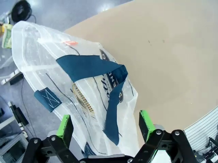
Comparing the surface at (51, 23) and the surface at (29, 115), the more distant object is the surface at (29, 115).
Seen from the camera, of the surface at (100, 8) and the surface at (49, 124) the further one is the surface at (49, 124).
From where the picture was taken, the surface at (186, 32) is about 39.5 cm away.
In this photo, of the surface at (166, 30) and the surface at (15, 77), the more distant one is the surface at (15, 77).
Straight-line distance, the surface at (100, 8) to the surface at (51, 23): 56.8 cm.
